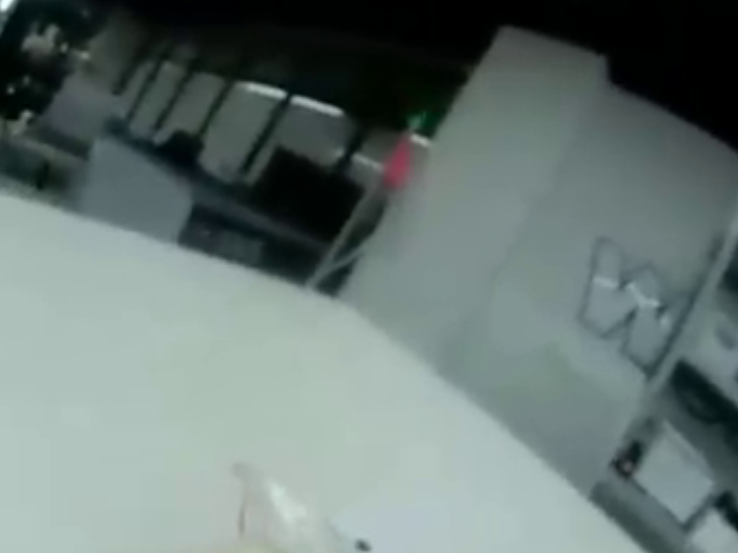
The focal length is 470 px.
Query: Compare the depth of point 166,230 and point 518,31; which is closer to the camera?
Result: point 166,230
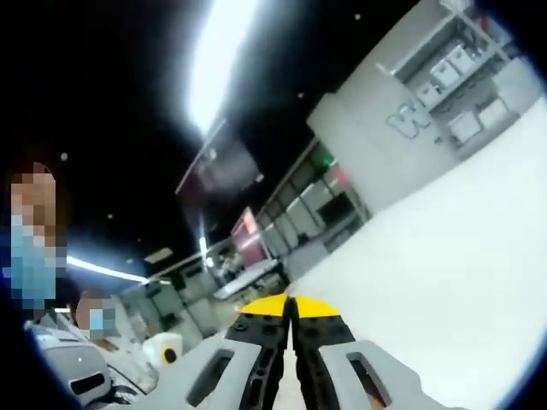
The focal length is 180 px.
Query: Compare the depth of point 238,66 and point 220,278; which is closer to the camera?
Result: point 238,66
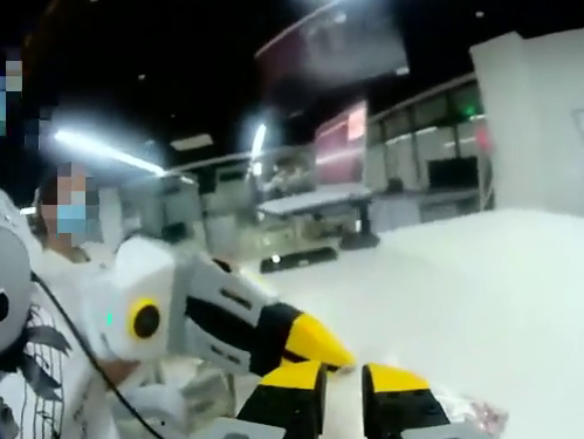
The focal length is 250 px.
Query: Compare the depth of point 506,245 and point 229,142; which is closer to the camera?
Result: point 506,245
